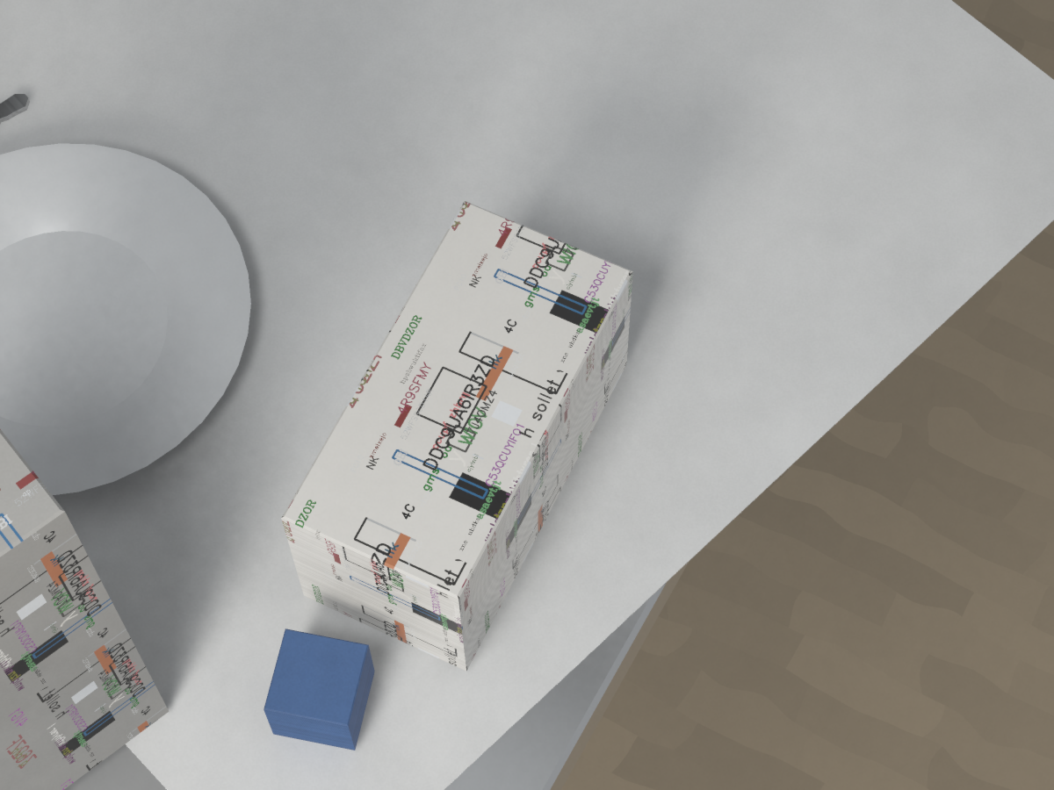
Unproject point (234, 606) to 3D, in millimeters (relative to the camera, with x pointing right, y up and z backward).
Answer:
(-102, -73, -767)

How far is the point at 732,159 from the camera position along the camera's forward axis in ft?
2.766

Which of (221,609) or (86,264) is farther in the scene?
(86,264)

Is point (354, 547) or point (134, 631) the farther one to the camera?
point (134, 631)

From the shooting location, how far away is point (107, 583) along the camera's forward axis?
771mm

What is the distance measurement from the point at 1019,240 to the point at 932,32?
97mm

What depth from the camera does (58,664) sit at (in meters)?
0.661

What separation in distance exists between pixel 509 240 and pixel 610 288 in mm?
38

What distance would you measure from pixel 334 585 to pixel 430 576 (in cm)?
5.8

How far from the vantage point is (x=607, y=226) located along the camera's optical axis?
2.726 ft

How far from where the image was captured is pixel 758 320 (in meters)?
0.813

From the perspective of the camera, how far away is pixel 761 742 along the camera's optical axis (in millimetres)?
1706

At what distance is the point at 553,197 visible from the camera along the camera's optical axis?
0.837m

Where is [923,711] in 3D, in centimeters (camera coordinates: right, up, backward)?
(30.8, -24.6, -171.5)

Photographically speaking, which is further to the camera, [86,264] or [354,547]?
[86,264]

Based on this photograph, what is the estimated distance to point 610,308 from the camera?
2.408ft

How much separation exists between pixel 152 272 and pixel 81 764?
0.623ft

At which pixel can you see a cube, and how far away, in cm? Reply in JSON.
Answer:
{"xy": [320, 689], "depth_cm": 72.4}
